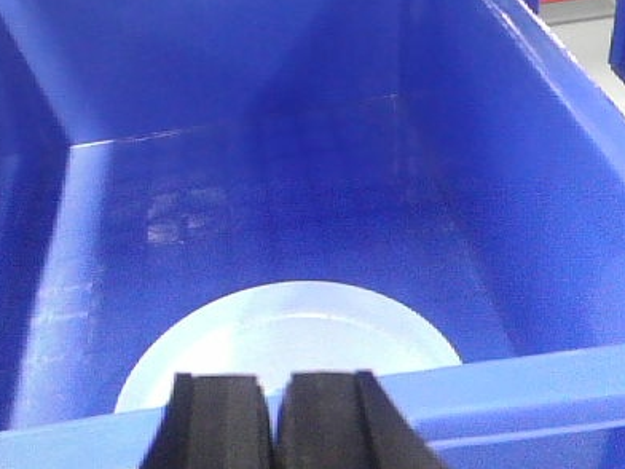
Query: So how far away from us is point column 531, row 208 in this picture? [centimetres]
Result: 40.0
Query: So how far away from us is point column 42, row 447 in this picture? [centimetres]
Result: 22.8
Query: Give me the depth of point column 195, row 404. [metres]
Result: 0.102
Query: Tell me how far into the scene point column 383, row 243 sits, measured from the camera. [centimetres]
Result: 53.3
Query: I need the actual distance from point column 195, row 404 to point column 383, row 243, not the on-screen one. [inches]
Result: 17.2
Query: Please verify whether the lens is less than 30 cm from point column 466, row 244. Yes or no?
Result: No
